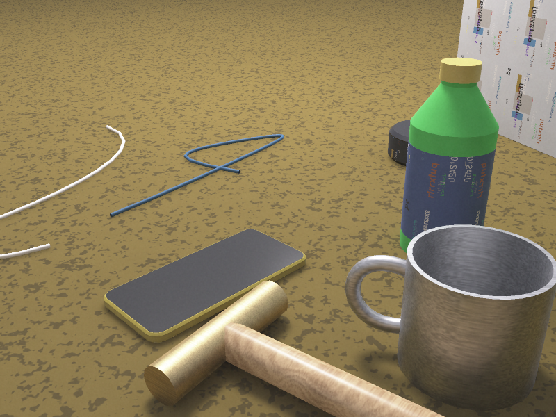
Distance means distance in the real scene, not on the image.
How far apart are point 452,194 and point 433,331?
0.508 ft

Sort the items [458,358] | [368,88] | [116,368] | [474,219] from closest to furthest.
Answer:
[458,358]
[116,368]
[474,219]
[368,88]

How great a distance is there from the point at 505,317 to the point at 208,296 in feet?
0.686

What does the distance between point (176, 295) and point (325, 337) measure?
11.4 cm

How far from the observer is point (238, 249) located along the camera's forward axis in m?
0.497

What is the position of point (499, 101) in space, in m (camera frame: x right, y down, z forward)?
(0.284, -0.138, 0.763)

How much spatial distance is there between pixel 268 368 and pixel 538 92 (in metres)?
0.526

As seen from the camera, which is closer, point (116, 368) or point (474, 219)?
point (116, 368)

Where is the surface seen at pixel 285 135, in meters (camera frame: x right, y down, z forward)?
(0.010, -0.095, 0.781)

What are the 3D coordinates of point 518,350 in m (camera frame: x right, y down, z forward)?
(0.131, 0.078, 0.326)

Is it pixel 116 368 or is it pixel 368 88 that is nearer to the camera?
pixel 116 368

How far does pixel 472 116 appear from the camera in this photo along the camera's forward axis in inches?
17.33

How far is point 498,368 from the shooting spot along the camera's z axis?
329mm

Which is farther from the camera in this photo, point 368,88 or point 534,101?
point 368,88

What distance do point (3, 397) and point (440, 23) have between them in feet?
4.970

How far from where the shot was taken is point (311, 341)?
0.400 metres

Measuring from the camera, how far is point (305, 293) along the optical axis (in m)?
0.451

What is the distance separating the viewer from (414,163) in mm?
469

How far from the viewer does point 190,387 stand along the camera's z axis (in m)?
0.347

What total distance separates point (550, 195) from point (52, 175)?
0.534m

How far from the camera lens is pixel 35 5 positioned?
203.2 cm

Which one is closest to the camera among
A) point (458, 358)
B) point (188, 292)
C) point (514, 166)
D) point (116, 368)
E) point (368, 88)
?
point (458, 358)

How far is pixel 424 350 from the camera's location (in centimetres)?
34.4
